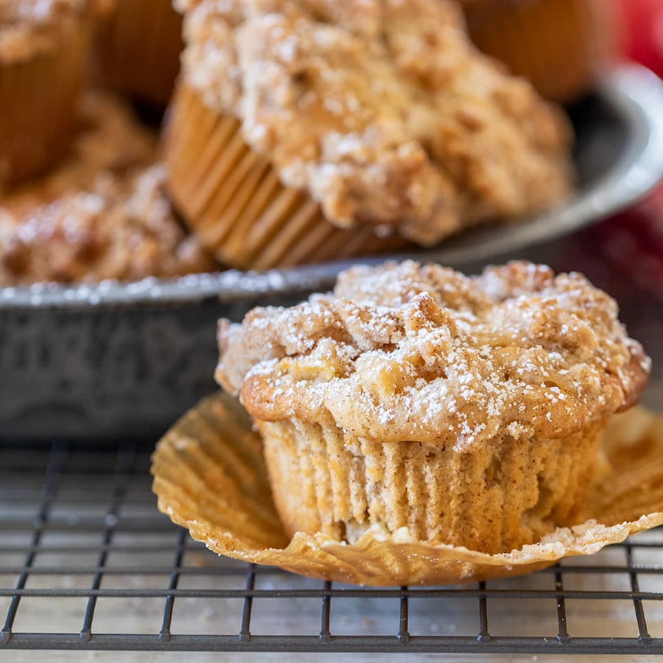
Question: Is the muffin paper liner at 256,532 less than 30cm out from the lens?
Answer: Nope

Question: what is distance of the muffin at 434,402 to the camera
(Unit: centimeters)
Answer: Along the camera's viewing axis, the muffin at 434,402 is 32.8cm out.

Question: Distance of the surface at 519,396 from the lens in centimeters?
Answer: The camera's distance to the surface at 519,396 comes out to 33.3cm.

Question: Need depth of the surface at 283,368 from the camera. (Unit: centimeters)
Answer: The surface at 283,368 is at a depth of 33.9cm.

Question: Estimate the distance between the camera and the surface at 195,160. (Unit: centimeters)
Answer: Looking through the camera, the surface at 195,160 is about 39.9cm away.

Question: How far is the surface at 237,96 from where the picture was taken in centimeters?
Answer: Measured from the camera, the surface at 237,96 is 38.9cm away.

